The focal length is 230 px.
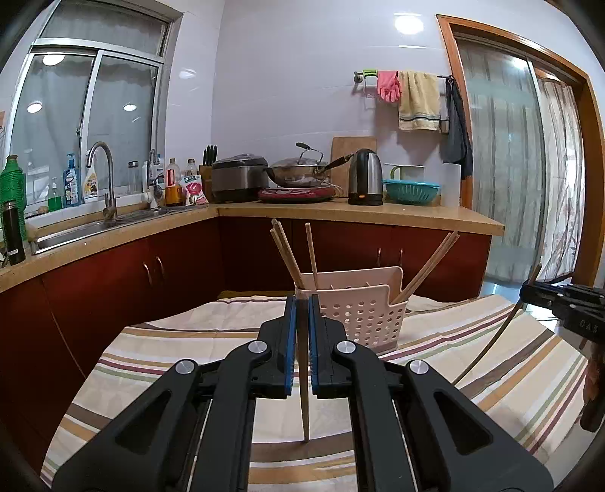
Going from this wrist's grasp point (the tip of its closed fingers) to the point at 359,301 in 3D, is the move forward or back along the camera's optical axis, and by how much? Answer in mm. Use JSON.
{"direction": "forward", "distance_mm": 193}

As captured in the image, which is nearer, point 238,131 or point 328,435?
point 328,435

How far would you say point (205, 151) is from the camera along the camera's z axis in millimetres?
1204

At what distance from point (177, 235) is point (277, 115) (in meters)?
1.027

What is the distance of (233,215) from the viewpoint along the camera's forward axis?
94.3cm

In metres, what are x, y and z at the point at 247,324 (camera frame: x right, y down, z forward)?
(-0.124, 0.176, 0.486)

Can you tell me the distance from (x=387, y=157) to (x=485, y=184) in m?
0.756

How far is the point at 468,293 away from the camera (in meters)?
0.674

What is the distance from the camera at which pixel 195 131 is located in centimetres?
141.0

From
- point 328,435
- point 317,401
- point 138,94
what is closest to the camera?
point 328,435

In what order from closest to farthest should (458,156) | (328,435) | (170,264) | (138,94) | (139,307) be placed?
1. (328,435)
2. (139,307)
3. (170,264)
4. (458,156)
5. (138,94)

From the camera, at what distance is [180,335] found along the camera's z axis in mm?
412

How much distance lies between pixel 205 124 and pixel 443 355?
1880mm

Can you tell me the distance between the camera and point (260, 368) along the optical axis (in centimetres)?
7.2

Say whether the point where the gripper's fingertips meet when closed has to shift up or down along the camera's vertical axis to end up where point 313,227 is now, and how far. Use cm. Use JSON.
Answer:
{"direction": "up", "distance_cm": 9.6}

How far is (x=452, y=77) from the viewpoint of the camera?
2.719 feet

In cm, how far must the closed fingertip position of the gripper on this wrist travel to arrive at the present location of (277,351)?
5.2

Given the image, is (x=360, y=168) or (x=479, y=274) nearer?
(x=479, y=274)

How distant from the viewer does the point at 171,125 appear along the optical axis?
1205 millimetres

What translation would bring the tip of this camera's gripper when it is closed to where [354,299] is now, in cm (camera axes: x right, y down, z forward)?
(7.3, 4.3, 19.1)

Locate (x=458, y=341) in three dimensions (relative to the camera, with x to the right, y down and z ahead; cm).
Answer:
(31.1, 19.6, 36.3)

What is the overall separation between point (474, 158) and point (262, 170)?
1348mm

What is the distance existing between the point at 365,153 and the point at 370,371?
2.929 feet

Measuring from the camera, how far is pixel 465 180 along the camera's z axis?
3.300 feet

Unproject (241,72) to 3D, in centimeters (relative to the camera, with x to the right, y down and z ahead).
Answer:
(-46.3, -128.1, 134.5)

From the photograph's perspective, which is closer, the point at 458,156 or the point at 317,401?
the point at 317,401

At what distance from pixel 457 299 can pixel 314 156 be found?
32.78 inches
